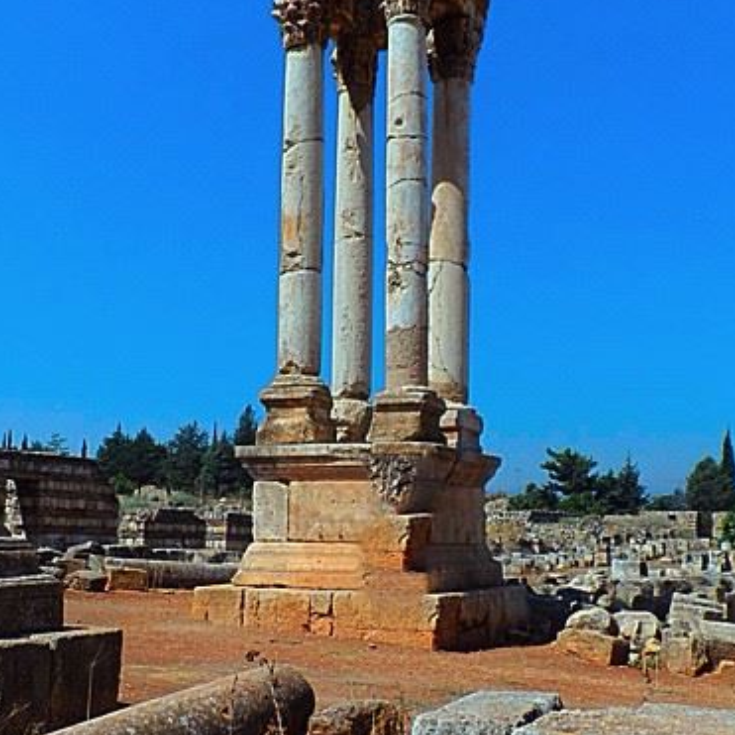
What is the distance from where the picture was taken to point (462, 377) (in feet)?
45.3

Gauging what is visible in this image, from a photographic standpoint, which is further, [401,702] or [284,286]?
[284,286]

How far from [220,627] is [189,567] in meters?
6.71

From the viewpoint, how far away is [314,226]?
1347cm

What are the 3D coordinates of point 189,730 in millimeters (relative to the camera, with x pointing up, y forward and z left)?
(-1733, 5172, 852)

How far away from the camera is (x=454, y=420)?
43.0 feet

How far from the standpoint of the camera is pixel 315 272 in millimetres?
13517

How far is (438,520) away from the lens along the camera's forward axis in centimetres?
1240

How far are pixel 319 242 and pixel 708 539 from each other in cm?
3155

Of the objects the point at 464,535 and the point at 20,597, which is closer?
the point at 20,597

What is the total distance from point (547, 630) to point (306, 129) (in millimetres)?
6812

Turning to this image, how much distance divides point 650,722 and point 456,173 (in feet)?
36.8

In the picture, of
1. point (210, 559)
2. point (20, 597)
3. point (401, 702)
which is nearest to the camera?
point (20, 597)

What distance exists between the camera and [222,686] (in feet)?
19.9

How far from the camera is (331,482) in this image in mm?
12423

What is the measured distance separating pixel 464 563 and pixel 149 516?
16.1 metres

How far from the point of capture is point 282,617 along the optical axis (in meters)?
12.0

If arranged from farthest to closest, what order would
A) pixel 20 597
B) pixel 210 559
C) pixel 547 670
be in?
pixel 210 559 > pixel 547 670 > pixel 20 597

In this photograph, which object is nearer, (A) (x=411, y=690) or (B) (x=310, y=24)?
(A) (x=411, y=690)

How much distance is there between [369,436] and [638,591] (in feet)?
25.0

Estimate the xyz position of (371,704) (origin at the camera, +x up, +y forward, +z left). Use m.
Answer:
(-1.96, 6.28, -0.02)

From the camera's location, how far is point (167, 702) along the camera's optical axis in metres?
5.44

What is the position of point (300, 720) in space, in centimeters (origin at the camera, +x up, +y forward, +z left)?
(-206, 630, 39)
